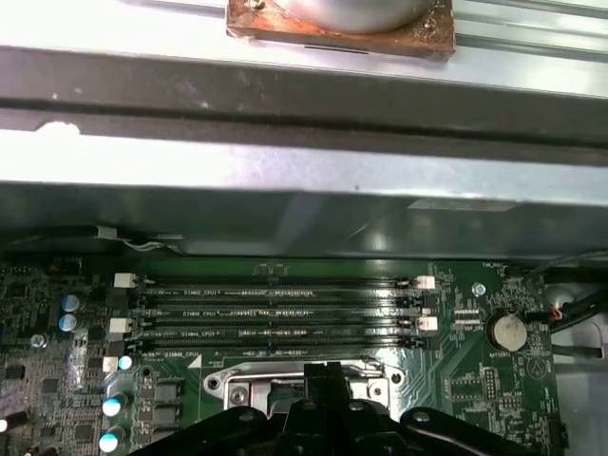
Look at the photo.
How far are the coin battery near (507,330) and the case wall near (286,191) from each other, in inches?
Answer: 7.9
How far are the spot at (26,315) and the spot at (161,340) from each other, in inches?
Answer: 2.6
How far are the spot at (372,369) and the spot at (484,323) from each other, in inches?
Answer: 2.8
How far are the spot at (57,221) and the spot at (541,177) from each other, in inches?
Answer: 5.5
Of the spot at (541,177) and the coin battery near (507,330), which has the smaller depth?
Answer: spot at (541,177)
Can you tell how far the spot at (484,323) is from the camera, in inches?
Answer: 8.3
